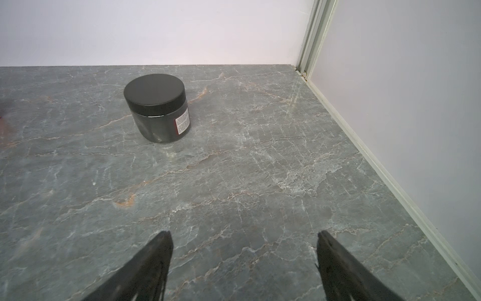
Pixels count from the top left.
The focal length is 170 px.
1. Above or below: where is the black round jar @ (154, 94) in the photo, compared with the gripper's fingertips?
Above.
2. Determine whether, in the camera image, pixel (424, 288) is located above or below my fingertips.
Below.
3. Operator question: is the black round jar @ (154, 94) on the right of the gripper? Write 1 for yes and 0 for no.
0
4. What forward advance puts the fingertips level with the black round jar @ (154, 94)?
14.5 cm.
